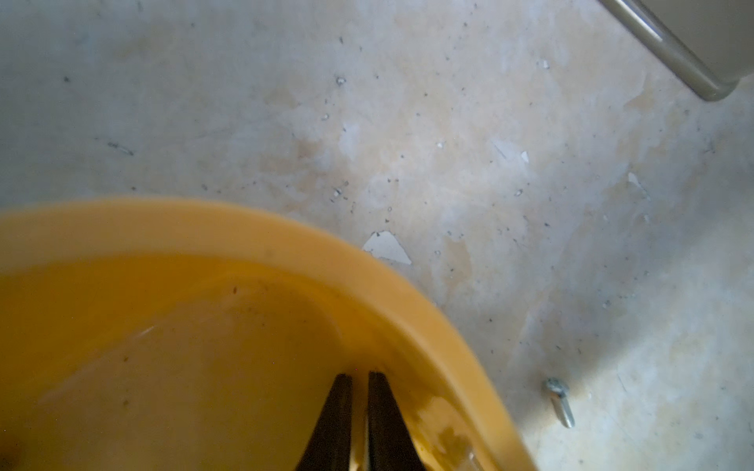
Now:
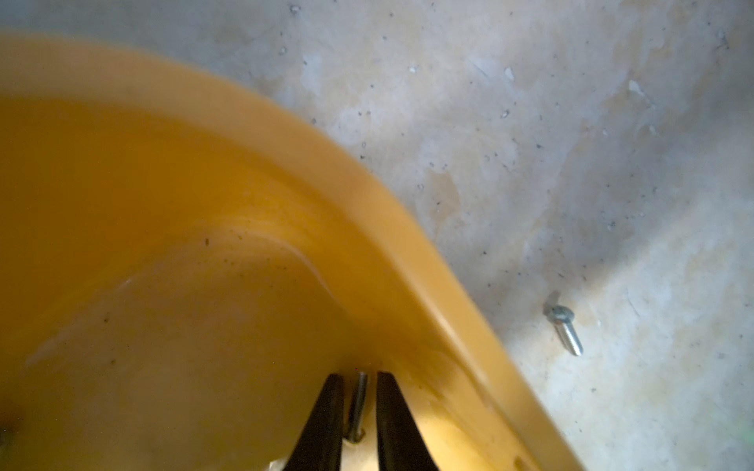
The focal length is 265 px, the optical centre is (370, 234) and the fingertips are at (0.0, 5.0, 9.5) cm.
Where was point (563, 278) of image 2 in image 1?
[560, 350]
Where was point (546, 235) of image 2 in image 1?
[547, 308]
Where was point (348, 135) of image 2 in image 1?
[376, 199]
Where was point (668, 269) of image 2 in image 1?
[655, 349]
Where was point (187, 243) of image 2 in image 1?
[215, 292]
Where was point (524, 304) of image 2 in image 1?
[523, 372]
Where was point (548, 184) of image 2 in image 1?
[552, 261]
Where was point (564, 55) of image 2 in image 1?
[574, 145]
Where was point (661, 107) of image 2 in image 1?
[655, 199]
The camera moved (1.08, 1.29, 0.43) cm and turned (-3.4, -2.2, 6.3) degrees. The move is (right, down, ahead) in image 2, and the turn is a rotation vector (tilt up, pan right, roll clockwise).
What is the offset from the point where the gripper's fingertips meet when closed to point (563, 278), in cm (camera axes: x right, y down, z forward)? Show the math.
In image 1: (560, 350)
Lens distortion: small, but non-square pixels can throw off triangulation
Depth ≈ 10.2 cm
Right of the camera = (x - centre x) × depth / focal length = (563 - 370) × 10.2 / 265 = 7.4 cm
Down from the camera = (y - centre y) × depth / focal length = (278 - 234) × 10.2 / 265 = 1.7 cm
From the fingertips = (right, down, depth) - fingertips = (7.4, 1.7, 10.2) - (0.0, 5.0, 9.5) = (7.4, -3.3, 0.7) cm
Is that point where the fingertips would close? no
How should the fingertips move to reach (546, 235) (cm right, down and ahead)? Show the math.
In image 1: (547, 308)
Lens distortion: small, but non-square pixels can throw off triangulation
Depth ≈ 10.0 cm
Right of the camera = (x - centre x) × depth / focal length = (546 - 370) × 10.0 / 265 = 6.6 cm
Down from the camera = (y - centre y) × depth / focal length = (235 - 234) × 10.0 / 265 = 0.0 cm
From the fingertips = (right, down, depth) - fingertips = (6.6, 0.0, 10.0) - (0.0, 5.0, 9.5) = (6.6, -5.0, 0.5) cm
Is that point where the fingertips would close? no
